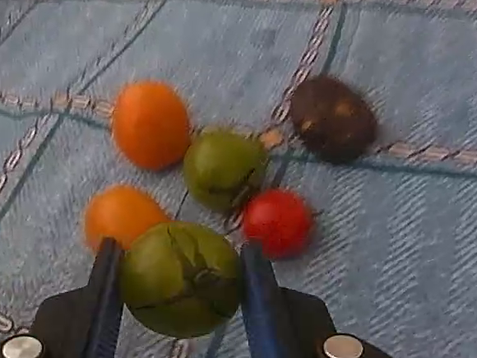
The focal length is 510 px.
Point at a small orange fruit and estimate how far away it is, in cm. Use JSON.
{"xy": [117, 214], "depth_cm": 19.4}
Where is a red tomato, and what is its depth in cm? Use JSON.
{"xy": [276, 218], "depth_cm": 18.5}
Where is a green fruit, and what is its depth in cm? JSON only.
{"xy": [181, 281], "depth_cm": 10.8}
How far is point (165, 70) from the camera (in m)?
0.298
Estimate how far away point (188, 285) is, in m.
0.108
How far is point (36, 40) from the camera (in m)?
0.368
